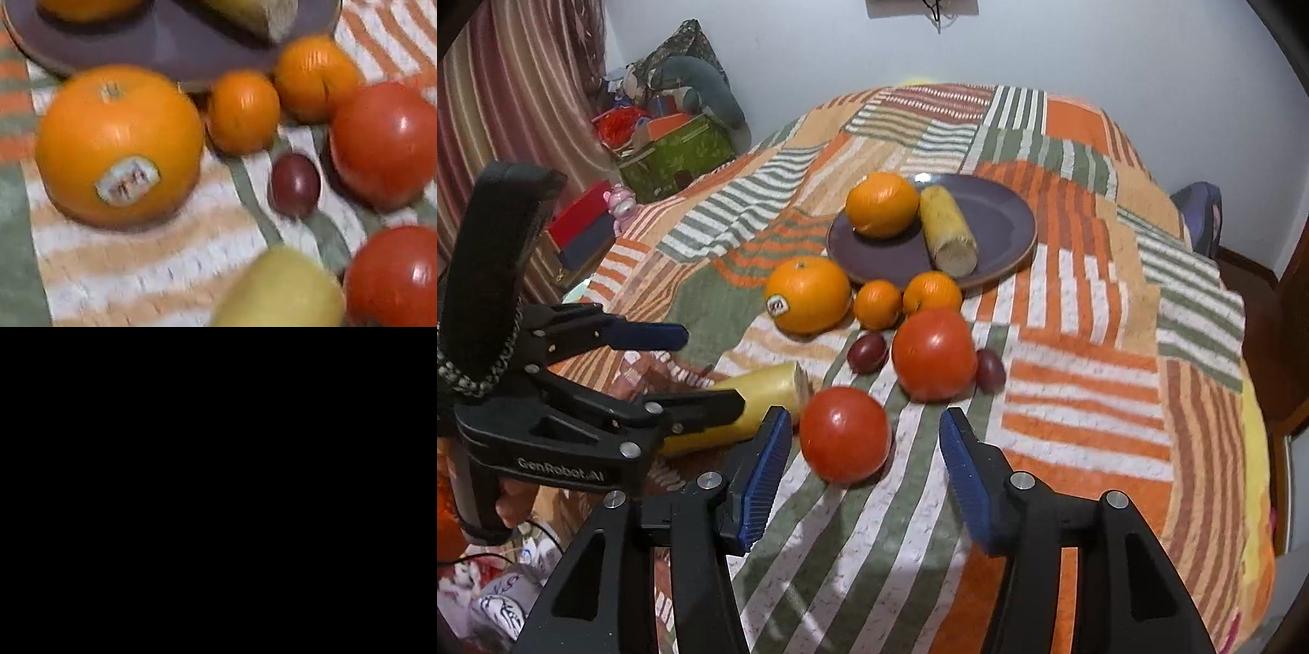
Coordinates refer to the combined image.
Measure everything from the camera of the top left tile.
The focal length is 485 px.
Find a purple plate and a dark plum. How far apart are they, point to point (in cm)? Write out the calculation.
Purple plate: pixel (163, 44), depth ≈ 24.0 cm
Dark plum: pixel (294, 183), depth ≈ 18.1 cm
Offset across the image ≈ 9.5 cm
Depth offset = 24.0 − 18.1 = 5.9 cm
Distance = √(offset across the image² + depth offset²) = √(9.5² + 5.9²) = 11.2 cm
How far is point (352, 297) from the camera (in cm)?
15.1
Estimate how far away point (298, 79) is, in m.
0.20
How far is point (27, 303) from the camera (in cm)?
16.1
